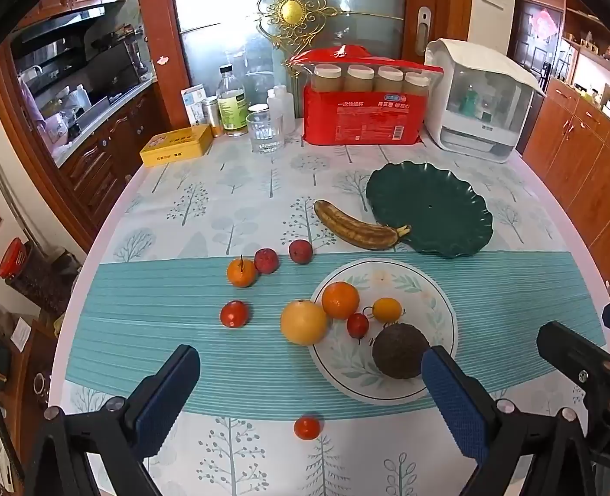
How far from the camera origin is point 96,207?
3.757 feet

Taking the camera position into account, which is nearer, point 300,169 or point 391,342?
point 391,342

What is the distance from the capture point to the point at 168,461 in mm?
207

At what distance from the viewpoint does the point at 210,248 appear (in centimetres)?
40.7

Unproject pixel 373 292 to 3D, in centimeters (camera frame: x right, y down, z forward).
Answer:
(9.2, 5.9, 34.6)

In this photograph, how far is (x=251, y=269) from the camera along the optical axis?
1.136 feet

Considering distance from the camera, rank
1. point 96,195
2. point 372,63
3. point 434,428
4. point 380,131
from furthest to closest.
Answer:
point 96,195 → point 380,131 → point 372,63 → point 434,428

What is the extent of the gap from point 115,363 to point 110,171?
148.7 centimetres

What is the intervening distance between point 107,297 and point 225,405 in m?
0.280

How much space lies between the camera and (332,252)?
0.392 meters

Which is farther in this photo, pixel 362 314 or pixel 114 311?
pixel 114 311

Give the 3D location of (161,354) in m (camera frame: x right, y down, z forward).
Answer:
(-0.191, 0.136, 0.296)

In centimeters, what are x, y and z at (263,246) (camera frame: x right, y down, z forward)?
(-6.3, -0.2, 40.4)

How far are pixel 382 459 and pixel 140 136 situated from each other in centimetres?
212.6

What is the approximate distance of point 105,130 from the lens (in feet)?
3.808

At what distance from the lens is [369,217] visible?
0.437 meters

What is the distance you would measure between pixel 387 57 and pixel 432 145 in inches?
11.66

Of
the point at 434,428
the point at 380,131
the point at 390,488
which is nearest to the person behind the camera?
the point at 390,488

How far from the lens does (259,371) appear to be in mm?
285

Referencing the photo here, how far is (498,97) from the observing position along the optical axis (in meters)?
0.447

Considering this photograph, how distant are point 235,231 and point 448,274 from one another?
0.343 metres

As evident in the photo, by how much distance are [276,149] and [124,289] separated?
435 mm

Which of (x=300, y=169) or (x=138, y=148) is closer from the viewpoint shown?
(x=300, y=169)
